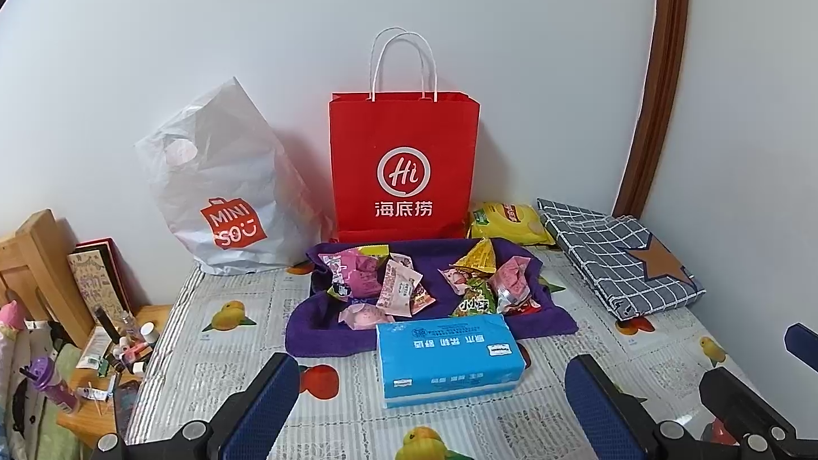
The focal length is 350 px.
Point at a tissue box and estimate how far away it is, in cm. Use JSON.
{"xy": [449, 357], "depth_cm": 35.8}
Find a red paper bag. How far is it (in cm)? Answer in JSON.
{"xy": [402, 149], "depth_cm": 51.7}
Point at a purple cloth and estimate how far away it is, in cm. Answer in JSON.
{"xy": [314, 333], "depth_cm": 40.1}
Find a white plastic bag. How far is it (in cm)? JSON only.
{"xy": [226, 188], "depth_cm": 42.9}
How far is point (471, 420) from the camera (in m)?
0.355
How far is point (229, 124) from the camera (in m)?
0.381
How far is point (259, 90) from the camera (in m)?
0.493
